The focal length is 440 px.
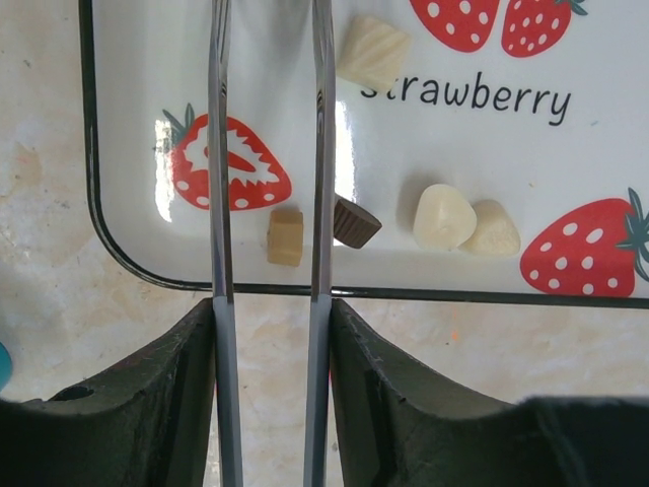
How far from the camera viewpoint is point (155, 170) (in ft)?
0.670

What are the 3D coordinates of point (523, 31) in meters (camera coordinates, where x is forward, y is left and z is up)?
(0.216, -0.094, 0.101)

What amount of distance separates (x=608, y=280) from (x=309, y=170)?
0.608 feet

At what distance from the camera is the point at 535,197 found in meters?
0.246

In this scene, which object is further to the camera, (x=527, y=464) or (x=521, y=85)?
(x=521, y=85)

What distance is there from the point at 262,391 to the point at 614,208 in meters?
0.225

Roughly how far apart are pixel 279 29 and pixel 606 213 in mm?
203

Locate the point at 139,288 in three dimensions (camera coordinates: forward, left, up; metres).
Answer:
(0.226, 0.099, -0.024)

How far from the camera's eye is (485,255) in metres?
0.240

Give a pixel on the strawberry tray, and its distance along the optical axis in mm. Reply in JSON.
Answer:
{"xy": [99, 203], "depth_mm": 192}

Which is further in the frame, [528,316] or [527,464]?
[528,316]

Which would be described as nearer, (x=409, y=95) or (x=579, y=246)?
(x=409, y=95)

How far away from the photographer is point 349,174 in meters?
0.223

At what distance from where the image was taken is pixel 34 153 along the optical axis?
195 millimetres

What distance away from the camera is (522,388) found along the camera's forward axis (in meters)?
0.293

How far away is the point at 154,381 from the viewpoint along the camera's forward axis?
7.5cm

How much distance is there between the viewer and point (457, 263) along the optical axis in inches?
9.76

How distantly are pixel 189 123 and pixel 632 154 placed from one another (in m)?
0.232
